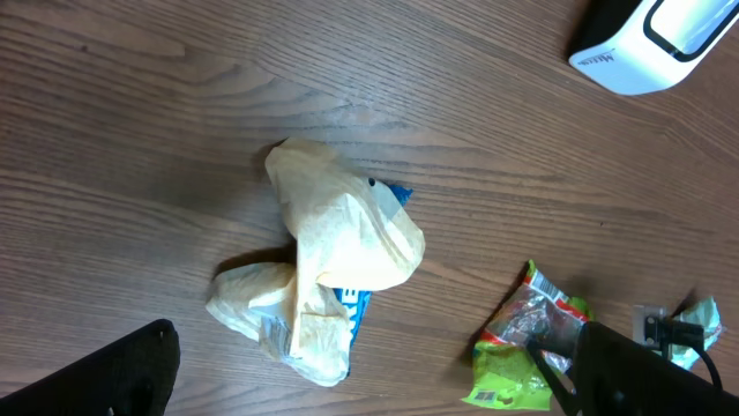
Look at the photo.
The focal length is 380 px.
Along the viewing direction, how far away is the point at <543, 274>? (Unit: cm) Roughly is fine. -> 42 cm
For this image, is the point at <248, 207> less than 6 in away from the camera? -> Nope
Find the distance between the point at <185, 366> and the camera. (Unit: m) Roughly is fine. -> 0.34 m
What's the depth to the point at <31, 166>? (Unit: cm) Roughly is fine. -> 27 cm
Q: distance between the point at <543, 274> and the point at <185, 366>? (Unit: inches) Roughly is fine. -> 15 in
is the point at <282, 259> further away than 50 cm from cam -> Nope
